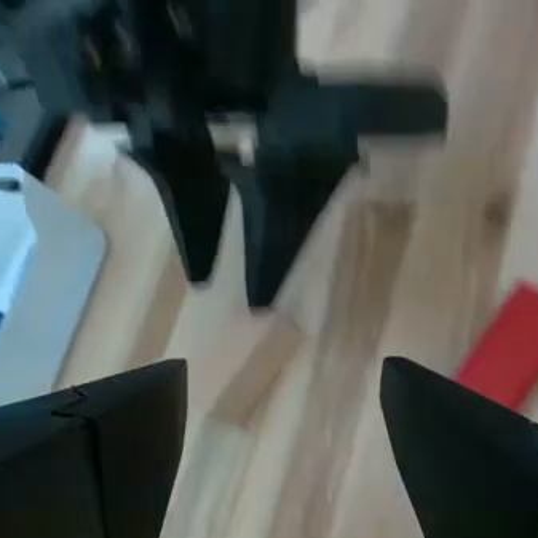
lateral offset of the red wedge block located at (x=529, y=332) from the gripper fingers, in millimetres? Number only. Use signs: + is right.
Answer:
106
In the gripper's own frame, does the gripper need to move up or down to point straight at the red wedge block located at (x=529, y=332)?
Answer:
down
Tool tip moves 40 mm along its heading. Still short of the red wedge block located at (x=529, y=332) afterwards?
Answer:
yep
